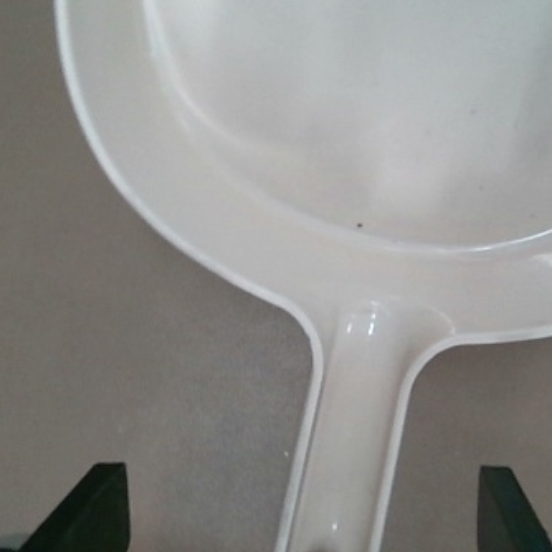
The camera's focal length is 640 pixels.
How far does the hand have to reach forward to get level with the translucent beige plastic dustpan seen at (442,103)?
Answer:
72 millimeters
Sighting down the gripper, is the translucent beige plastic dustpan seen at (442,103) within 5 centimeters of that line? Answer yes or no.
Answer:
No
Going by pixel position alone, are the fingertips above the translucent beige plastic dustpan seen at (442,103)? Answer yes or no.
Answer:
No
